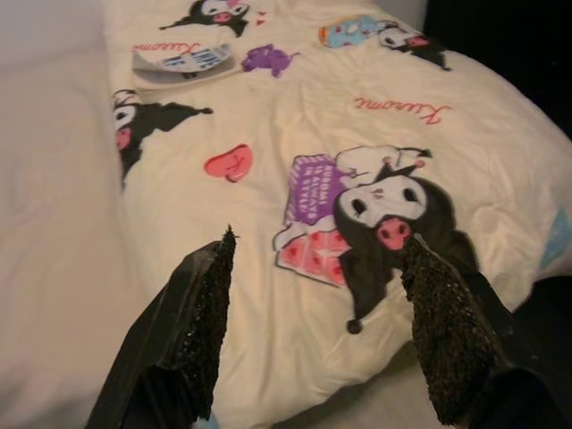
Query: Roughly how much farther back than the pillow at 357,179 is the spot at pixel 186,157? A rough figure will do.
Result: 7 cm.
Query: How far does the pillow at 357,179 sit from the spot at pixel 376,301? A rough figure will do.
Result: 16 cm.
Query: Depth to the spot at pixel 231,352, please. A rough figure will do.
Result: 38 cm.
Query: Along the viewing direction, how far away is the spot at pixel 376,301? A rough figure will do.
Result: 41 cm.
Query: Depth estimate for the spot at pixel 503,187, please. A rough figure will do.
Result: 47 cm.
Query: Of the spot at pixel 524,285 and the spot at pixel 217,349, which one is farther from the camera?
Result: The spot at pixel 524,285.
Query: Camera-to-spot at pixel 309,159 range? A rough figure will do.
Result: 51 cm.
